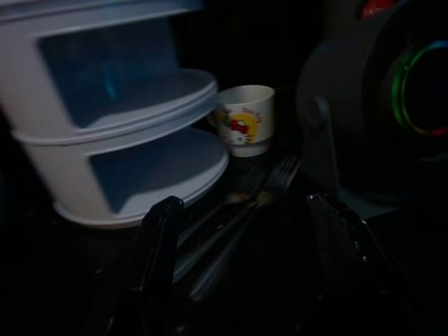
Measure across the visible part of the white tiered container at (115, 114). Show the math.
Physical size ≈ 18.9 cm
Endpoints: (6, 114), (206, 114)
Apparent size = 206 - 6 = 200 px
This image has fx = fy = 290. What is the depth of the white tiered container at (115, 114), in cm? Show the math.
Distance from the camera = focal length · physical size / apparent size = 290 · 18.9 / 200 = 27.4 cm
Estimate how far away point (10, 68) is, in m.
0.225
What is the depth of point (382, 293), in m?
0.066
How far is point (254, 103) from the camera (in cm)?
36.2
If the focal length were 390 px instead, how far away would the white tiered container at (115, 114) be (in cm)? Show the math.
Distance from the camera = focal length · physical size / apparent size = 390 · 18.9 / 200 = 36.9 cm
